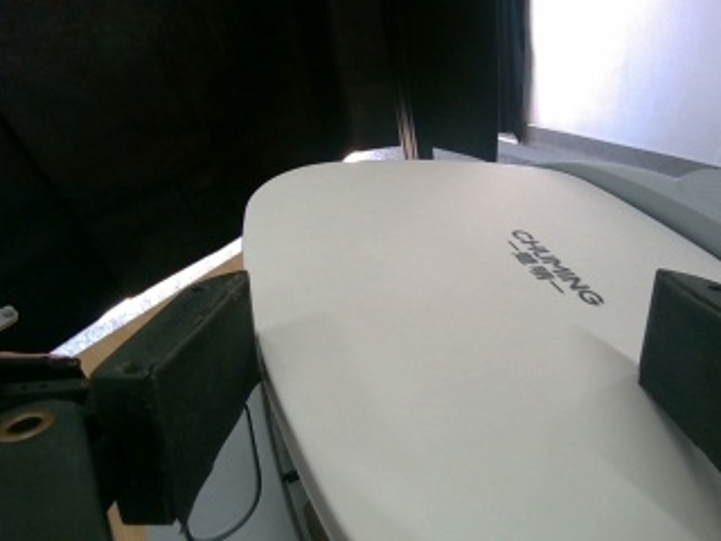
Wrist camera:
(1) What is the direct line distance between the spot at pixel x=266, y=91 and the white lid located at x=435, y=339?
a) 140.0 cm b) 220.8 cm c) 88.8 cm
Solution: a)
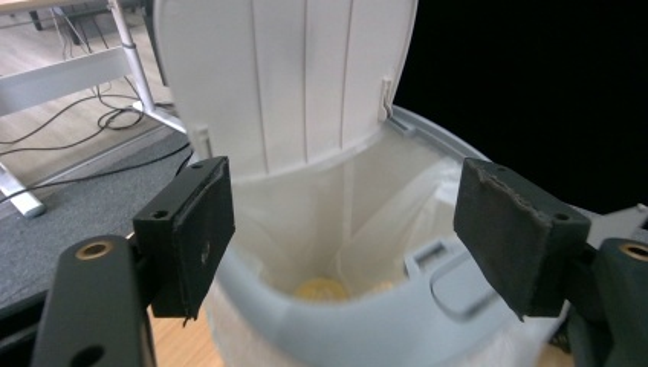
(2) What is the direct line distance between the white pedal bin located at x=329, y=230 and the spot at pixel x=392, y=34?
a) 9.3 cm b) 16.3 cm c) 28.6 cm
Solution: b)
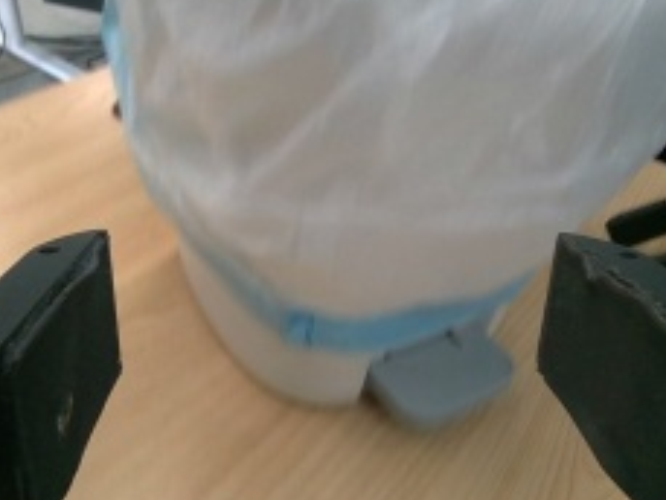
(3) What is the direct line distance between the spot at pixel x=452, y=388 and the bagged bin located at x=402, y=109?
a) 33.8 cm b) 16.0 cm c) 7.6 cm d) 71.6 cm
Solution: b)
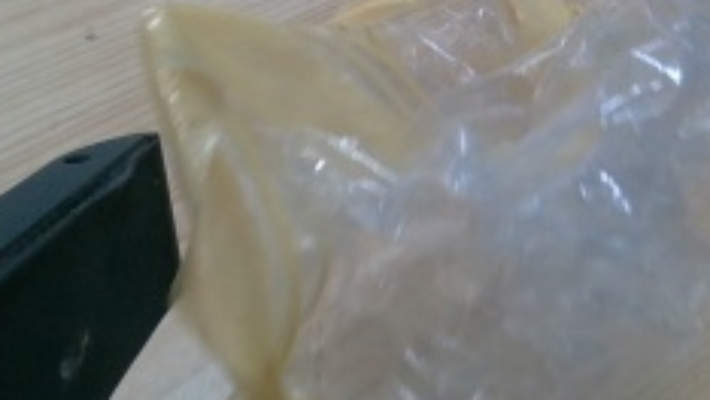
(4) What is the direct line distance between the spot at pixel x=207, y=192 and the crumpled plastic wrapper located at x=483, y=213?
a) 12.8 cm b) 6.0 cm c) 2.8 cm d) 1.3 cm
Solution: b)
